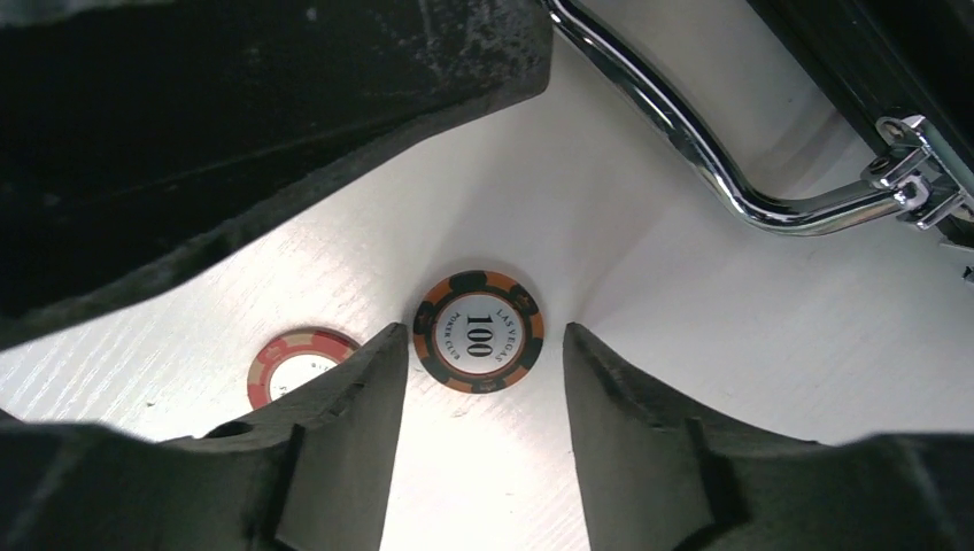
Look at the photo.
**Say how far the tool tip is from the metal handle.**
97 mm

